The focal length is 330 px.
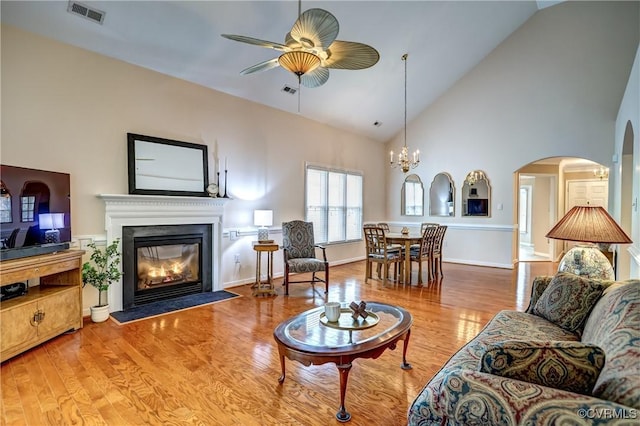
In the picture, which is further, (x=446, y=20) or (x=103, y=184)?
(x=446, y=20)

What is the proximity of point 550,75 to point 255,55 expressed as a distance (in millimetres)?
5776

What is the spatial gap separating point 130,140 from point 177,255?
1667 mm

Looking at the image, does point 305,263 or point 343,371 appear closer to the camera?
point 343,371

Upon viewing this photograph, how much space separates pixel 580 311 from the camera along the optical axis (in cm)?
224

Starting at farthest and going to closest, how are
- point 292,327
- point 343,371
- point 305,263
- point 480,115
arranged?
1. point 480,115
2. point 305,263
3. point 292,327
4. point 343,371

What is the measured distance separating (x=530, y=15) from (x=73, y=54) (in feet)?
24.9

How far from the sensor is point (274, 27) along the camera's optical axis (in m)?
4.32

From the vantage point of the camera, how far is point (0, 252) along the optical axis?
9.17 ft

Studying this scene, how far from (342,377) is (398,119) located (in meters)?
7.09

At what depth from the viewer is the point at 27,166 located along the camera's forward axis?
342 cm

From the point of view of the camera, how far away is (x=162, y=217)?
4453mm

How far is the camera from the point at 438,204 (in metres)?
8.11

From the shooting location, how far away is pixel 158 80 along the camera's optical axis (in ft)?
14.6

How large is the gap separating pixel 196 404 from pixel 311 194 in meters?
4.93

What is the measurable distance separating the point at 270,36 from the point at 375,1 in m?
1.54

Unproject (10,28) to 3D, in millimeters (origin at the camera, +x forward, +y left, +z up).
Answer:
(3311, 3102, 1849)

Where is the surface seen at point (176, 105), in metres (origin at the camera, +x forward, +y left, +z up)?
(4.64, 2.02, 1.51)

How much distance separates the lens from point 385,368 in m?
2.68

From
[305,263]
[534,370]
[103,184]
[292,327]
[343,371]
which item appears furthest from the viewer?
[305,263]

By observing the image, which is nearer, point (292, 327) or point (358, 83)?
point (292, 327)

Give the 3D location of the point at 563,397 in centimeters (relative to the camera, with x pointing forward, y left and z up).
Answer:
(105, -77, -59)

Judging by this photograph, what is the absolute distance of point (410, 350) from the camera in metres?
3.02
